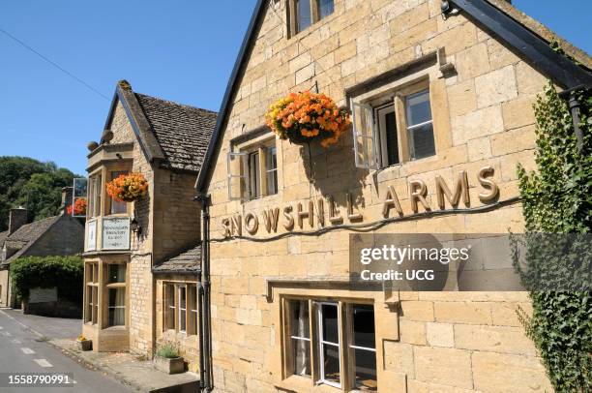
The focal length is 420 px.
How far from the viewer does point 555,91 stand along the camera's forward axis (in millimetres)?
4555

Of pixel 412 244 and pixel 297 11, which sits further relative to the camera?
pixel 297 11

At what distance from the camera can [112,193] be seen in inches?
529

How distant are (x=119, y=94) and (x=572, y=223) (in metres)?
15.7

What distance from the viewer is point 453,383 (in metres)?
5.16

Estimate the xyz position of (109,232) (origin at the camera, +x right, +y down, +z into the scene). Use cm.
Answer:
(-640, 125, 1447)

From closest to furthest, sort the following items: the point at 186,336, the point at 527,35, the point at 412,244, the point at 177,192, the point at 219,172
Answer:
1. the point at 527,35
2. the point at 412,244
3. the point at 219,172
4. the point at 186,336
5. the point at 177,192

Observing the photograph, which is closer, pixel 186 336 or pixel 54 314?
pixel 186 336

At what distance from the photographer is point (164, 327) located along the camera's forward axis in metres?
12.4

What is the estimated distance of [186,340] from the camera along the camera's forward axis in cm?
1133

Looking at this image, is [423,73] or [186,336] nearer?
[423,73]

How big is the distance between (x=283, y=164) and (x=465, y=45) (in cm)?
371

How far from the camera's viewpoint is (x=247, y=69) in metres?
9.18

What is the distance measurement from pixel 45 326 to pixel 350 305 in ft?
71.2

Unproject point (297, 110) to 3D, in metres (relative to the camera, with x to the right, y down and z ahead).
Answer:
(0.02, -1.32, 6.47)

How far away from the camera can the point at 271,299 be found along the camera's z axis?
784cm

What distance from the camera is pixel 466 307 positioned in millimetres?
5090

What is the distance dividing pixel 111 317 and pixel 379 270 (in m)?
11.9

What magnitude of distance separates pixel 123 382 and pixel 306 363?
583 cm

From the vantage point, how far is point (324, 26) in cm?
750

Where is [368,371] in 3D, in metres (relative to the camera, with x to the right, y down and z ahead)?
(1.14, 2.76, 6.64)

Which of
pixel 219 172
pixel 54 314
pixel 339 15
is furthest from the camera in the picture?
pixel 54 314

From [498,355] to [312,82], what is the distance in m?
5.15
